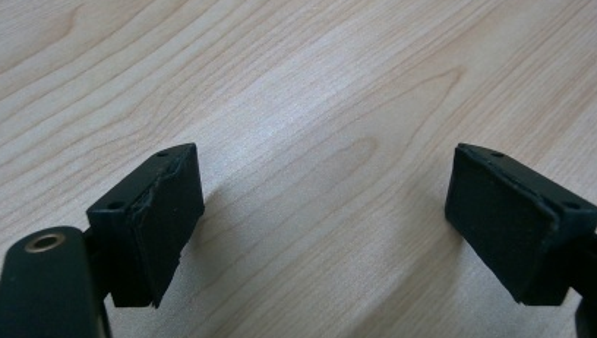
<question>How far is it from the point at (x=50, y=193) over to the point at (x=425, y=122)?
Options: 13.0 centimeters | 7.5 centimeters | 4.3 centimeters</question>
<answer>13.0 centimeters</answer>
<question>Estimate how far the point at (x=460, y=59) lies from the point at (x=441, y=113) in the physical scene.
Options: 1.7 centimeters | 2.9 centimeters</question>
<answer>2.9 centimeters</answer>
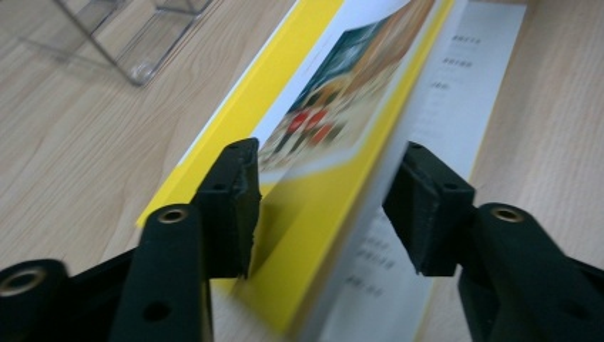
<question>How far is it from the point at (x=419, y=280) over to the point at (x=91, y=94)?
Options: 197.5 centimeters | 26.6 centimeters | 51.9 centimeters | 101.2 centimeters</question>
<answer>26.6 centimeters</answer>
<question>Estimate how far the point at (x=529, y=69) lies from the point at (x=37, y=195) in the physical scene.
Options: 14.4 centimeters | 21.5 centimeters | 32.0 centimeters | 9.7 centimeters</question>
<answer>32.0 centimeters</answer>
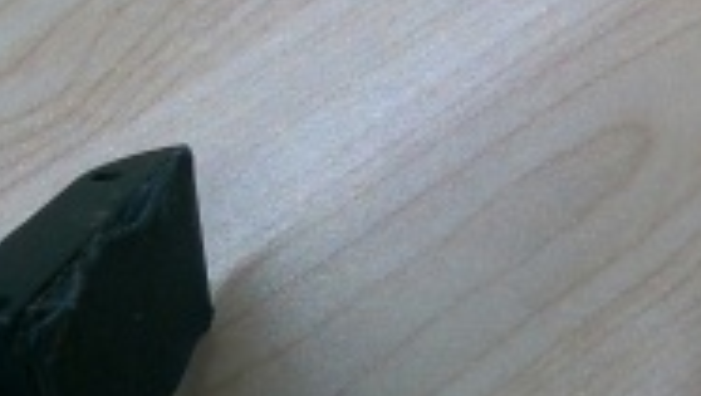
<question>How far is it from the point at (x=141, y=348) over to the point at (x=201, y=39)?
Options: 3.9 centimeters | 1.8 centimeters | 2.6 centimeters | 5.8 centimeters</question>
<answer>5.8 centimeters</answer>
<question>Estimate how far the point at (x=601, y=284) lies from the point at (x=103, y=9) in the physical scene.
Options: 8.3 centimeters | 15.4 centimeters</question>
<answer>8.3 centimeters</answer>
